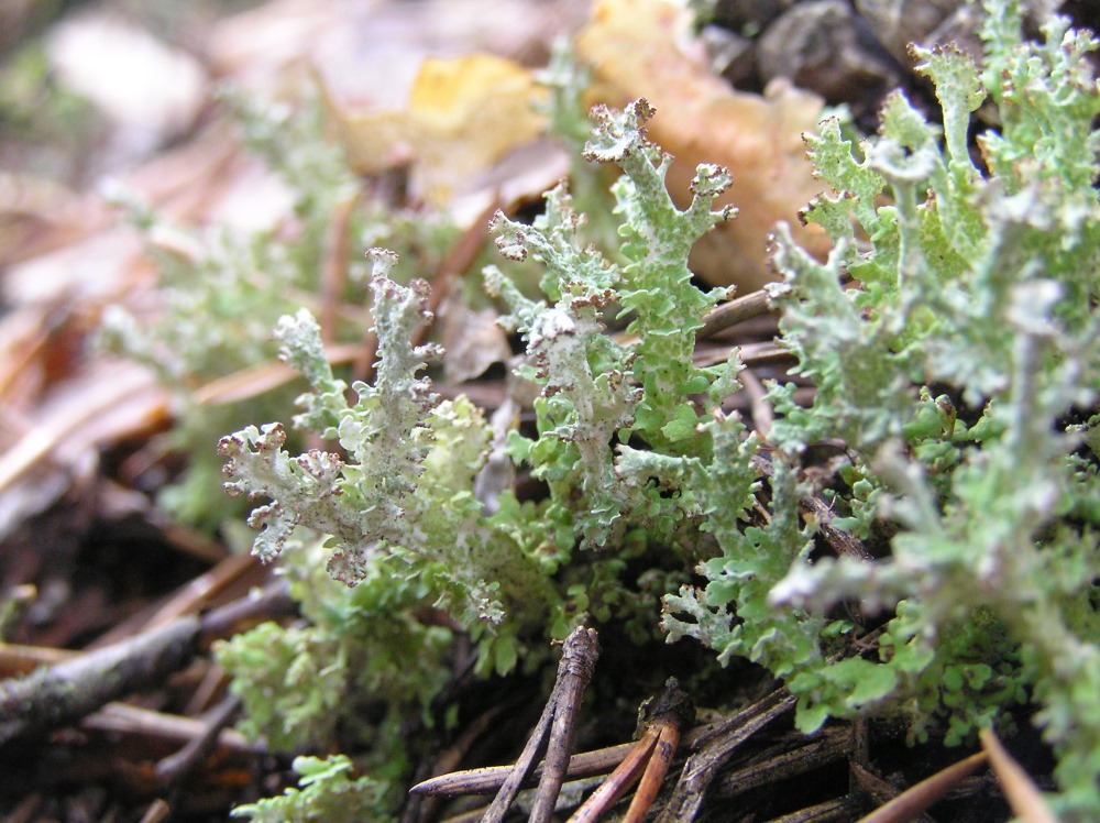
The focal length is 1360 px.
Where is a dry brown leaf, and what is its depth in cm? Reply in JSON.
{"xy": [447, 122], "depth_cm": 14.3}
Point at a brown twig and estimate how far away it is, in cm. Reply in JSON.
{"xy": [198, 744], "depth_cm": 11.6}
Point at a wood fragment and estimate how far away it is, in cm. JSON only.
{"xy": [735, 313], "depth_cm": 10.9}
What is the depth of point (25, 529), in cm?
14.9
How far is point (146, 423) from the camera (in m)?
0.16
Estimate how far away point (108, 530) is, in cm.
15.4
